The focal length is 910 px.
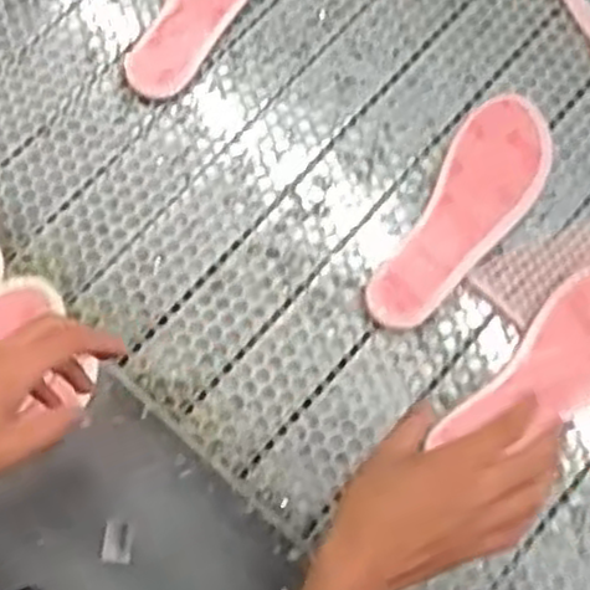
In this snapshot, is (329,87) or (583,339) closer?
(583,339)

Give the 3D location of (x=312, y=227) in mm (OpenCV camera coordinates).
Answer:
(14, -56, 756)

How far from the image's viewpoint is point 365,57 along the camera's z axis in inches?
31.54

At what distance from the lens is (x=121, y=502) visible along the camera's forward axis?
0.671 meters

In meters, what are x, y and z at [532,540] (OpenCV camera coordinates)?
(0.178, 0.185, 0.692)

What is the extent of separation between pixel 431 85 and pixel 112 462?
16.47 inches

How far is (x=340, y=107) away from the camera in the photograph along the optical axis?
788 mm

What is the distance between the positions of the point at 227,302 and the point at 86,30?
0.937ft

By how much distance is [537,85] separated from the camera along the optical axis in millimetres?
794

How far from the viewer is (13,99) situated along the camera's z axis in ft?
2.545

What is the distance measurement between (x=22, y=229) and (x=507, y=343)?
404 millimetres

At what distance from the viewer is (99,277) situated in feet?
2.411

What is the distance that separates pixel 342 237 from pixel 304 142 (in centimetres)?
9.3

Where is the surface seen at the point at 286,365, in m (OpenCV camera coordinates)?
(-0.007, 0.056, 0.720)

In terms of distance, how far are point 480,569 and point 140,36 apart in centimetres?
52.6

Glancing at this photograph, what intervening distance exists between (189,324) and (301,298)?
93 millimetres

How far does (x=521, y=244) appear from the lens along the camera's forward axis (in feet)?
2.472

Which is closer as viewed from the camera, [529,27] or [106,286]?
[106,286]

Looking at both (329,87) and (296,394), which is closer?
(296,394)

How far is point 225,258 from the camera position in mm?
744

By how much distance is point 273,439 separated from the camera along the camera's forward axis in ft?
2.326
